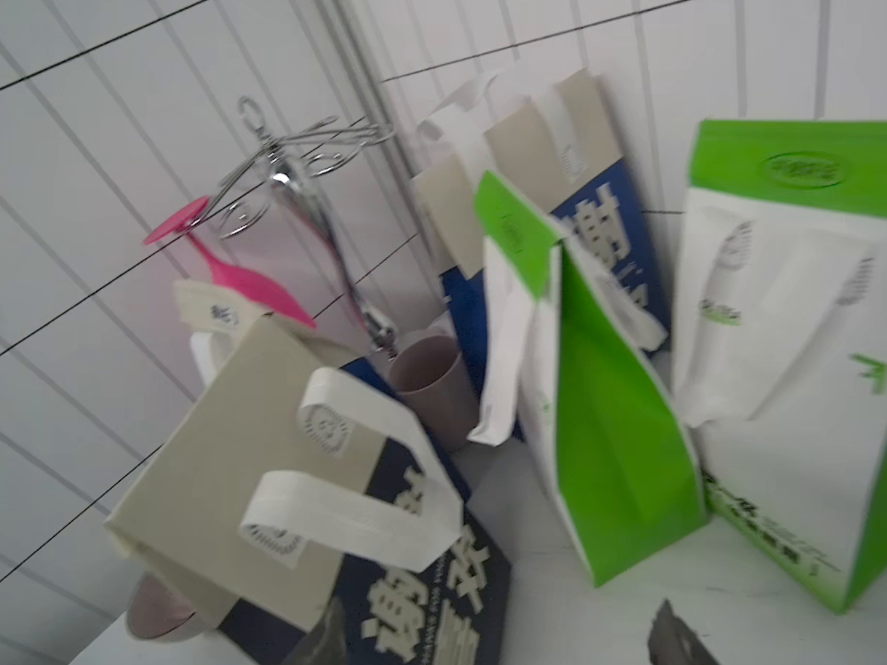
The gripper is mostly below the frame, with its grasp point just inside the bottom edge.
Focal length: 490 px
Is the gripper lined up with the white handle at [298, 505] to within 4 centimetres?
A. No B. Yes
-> A
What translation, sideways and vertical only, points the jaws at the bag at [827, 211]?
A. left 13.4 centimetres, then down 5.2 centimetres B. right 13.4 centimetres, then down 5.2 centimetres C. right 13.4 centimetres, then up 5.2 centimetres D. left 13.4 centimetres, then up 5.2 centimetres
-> C
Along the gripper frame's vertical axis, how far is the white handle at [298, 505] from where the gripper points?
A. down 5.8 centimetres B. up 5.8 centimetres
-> A
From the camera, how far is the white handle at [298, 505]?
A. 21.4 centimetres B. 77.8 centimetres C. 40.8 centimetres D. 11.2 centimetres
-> A
